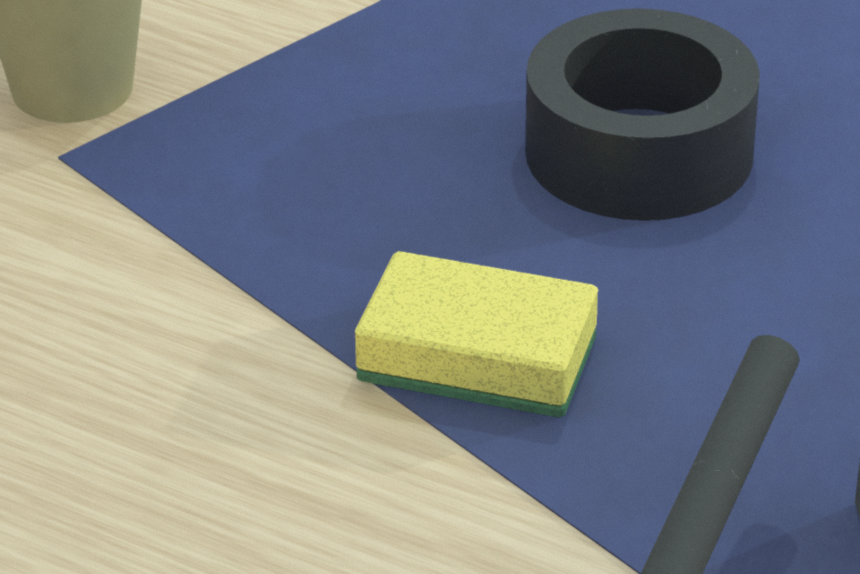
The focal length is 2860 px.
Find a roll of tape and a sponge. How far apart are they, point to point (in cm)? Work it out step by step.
Roll of tape: pixel (634, 148), depth ≈ 133.7 cm
Sponge: pixel (477, 334), depth ≈ 124.8 cm
Difference in the image plane ≈ 11.4 cm
Depth difference = 133.7 − 124.8 = 8.9 cm
Distance = √(difference in the image plane² + depth difference²) = √(11.4² + 8.9²) = 14.5 cm
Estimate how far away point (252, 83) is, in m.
1.456
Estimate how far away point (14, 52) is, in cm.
140.7
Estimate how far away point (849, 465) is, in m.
1.223
